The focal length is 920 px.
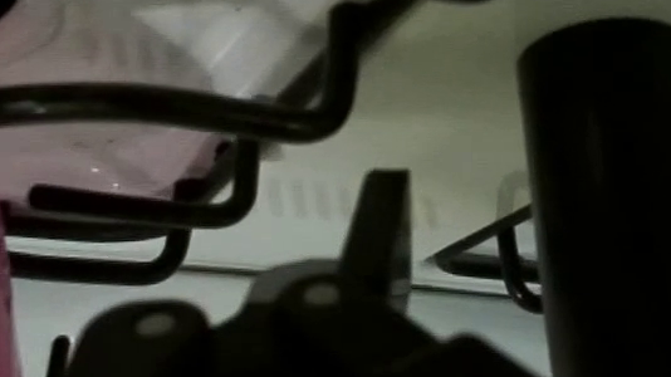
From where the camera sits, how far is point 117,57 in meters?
0.255

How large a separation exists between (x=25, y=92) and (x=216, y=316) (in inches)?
8.30

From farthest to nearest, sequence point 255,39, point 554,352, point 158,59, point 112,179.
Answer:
point 112,179 > point 158,59 > point 255,39 > point 554,352

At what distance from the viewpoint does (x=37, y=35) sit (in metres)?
0.245

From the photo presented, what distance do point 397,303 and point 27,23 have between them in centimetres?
14.4

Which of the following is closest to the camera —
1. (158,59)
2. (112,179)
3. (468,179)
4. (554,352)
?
(554,352)

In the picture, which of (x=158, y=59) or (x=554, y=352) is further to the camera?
(x=158, y=59)

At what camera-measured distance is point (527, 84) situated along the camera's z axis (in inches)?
7.85

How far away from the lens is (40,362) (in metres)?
0.341

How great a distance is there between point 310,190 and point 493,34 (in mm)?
108

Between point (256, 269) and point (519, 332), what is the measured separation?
12.7cm

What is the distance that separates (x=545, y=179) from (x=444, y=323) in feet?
0.729

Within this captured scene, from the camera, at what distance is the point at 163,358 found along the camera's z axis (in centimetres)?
10.7

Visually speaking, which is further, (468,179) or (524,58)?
(468,179)

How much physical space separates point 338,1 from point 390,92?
3.4 centimetres

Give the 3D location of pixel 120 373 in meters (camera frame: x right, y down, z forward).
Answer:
(-0.022, 0.019, 0.105)

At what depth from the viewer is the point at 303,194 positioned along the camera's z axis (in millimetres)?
291

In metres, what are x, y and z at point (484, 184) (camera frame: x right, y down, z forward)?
(0.046, -0.001, 0.283)

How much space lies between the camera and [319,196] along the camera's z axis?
0.294m

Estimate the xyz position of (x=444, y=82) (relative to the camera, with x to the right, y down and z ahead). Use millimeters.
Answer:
(26, -25, 217)

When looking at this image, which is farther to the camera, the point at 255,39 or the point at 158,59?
the point at 158,59

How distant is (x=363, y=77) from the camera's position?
21.4 centimetres

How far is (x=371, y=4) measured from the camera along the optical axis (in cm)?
18.9
